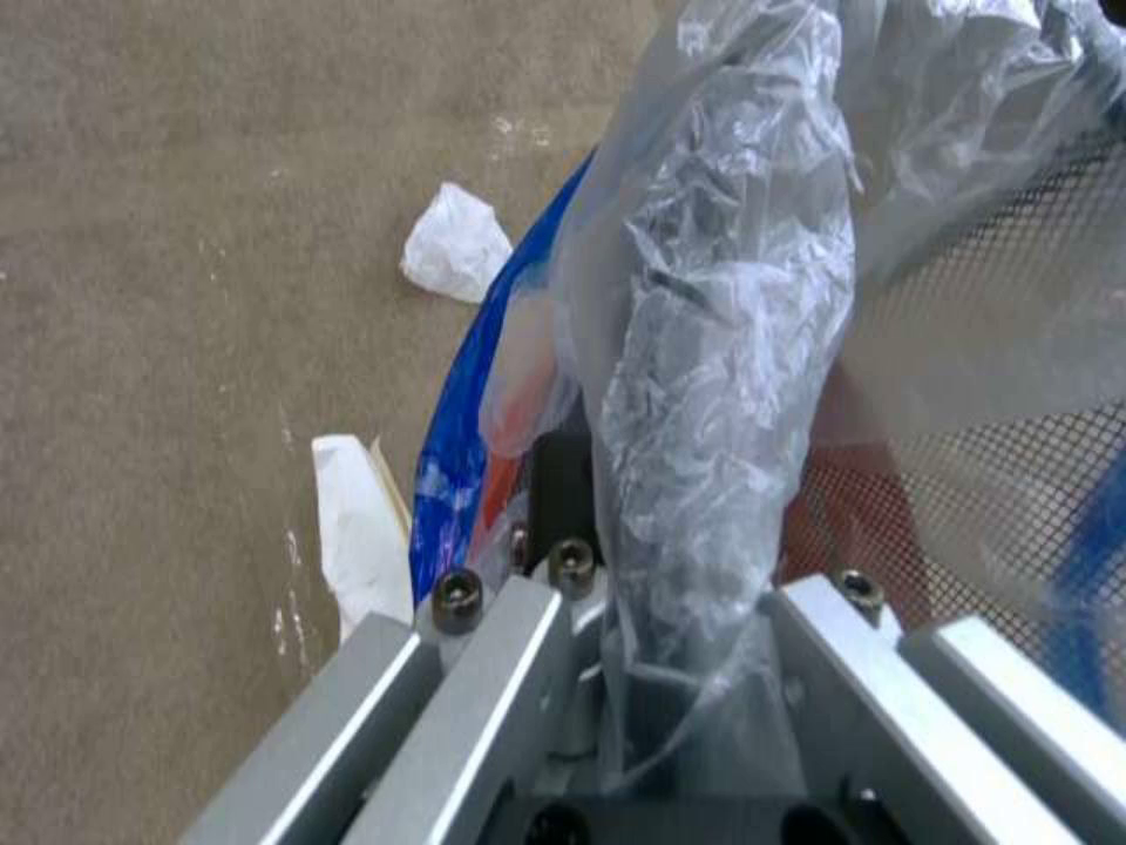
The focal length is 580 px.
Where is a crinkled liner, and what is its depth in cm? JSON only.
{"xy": [956, 80], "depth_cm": 12.7}
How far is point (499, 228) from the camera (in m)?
0.56
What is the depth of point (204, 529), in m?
0.39
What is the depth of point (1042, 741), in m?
0.07
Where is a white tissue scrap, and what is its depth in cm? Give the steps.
Pixel: (459, 248)
Edge pixels: (431, 290), (485, 203)
Apparent span = sqrt((485 - 431)^2 + (290 - 203)^2) = 102 px
Physical span: about 8.9 cm
Distance from the camera = focal length * physical span / apparent span = 580 * 8.9 / 102 = 50.6 cm
